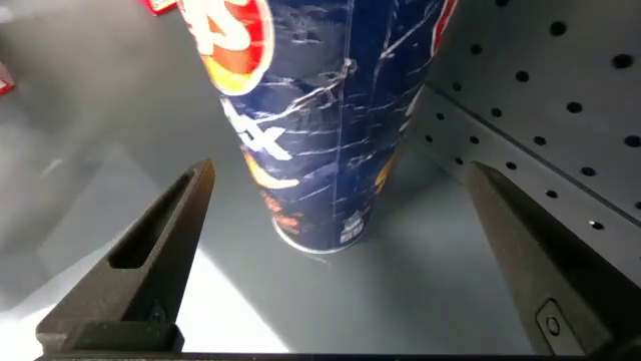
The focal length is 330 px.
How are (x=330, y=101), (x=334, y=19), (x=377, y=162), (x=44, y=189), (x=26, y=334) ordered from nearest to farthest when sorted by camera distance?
1. (x=334, y=19)
2. (x=330, y=101)
3. (x=377, y=162)
4. (x=26, y=334)
5. (x=44, y=189)

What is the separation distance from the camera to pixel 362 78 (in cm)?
7.7

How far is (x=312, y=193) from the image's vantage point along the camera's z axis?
128 mm

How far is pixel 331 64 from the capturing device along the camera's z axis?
0.234ft

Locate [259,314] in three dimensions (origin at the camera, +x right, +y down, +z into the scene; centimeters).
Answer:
(-3.6, 8.1, 19.7)

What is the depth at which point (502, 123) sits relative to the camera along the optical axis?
175 millimetres

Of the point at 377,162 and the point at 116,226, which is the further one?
the point at 116,226

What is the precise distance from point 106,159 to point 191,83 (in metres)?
0.094

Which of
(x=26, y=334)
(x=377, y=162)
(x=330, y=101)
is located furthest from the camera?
(x=26, y=334)

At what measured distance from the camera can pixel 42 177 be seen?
247 millimetres

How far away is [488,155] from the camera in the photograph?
19.6 centimetres

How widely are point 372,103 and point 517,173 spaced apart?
0.143 metres

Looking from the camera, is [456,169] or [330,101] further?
[456,169]

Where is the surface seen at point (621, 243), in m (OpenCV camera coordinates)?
(0.153, 0.032, 0.164)

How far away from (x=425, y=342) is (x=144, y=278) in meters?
0.168

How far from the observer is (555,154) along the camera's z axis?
0.533ft

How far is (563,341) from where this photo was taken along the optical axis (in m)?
0.074

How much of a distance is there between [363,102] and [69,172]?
10.29 inches

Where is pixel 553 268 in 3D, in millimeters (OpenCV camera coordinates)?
(55, 21, 77)

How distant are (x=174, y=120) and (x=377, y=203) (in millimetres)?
176

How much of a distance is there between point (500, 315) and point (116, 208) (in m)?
0.263

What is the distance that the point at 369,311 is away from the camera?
195mm

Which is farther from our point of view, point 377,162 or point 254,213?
point 254,213
